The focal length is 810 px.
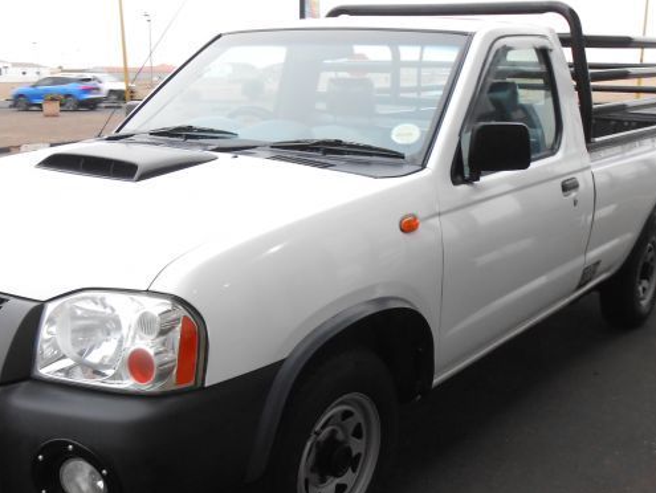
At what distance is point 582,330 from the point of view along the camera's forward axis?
5.30 meters

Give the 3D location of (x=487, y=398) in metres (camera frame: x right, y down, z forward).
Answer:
(0.82, 0.78, 4.18)

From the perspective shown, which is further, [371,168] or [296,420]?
[371,168]

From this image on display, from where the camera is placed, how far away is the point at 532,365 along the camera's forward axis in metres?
4.67

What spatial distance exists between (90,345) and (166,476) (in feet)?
1.27

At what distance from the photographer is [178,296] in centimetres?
203

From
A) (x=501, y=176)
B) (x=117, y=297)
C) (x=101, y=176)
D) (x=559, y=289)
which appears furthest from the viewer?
(x=559, y=289)

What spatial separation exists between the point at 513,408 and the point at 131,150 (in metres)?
2.26

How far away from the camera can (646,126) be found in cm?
553

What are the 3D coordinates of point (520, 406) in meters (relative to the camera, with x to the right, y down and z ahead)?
(0.96, 0.80, 4.08)

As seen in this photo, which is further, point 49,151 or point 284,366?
point 49,151

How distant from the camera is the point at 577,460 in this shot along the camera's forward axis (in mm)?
3511

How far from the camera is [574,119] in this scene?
403 centimetres

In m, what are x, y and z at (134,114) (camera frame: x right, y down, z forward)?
(-0.94, -0.64, 3.95)

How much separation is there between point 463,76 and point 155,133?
4.42 feet

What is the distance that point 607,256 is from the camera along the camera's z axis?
450 centimetres

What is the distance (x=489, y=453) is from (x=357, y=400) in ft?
3.71

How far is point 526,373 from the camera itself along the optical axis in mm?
4542

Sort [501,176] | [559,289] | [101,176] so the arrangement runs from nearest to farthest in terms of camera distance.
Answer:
[101,176]
[501,176]
[559,289]

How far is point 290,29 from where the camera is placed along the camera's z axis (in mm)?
3855

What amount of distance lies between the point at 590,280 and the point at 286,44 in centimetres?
205

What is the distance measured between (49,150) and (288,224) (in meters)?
1.37

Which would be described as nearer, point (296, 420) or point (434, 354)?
point (296, 420)
